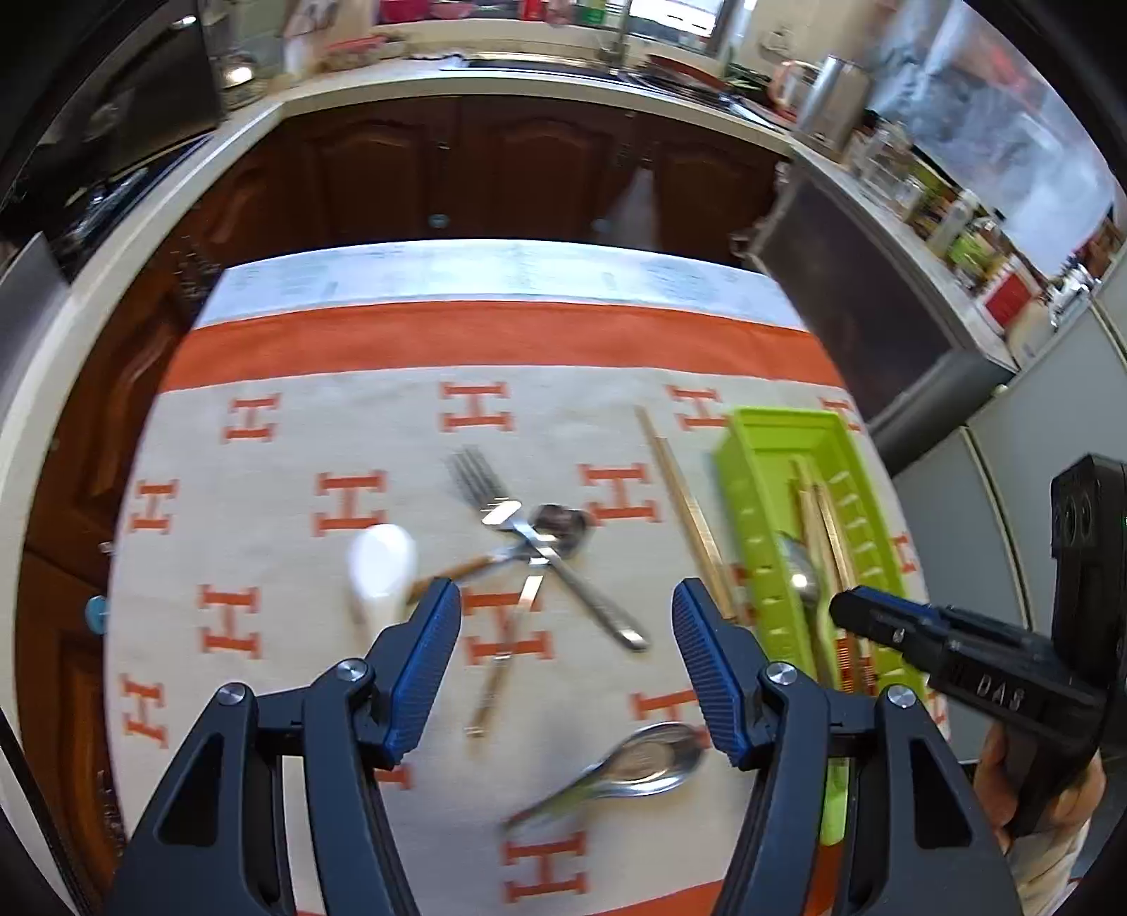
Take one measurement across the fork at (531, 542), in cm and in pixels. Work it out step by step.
Real size ≈ 16.0 cm
Opposite edges: (453, 456), (626, 647)
Apparent size = √((626 − 453)² + (647 − 456)²) = 258 px
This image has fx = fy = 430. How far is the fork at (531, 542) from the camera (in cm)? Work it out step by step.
Depth = focal length × real size / apparent size = 430 × 16.0 / 258 = 26.7 cm
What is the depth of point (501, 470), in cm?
27.7
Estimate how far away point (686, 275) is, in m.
0.430
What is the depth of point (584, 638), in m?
0.236
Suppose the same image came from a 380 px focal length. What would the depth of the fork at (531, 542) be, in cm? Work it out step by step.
Depth = focal length × real size / apparent size = 380 × 16.0 / 258 = 23.6 cm
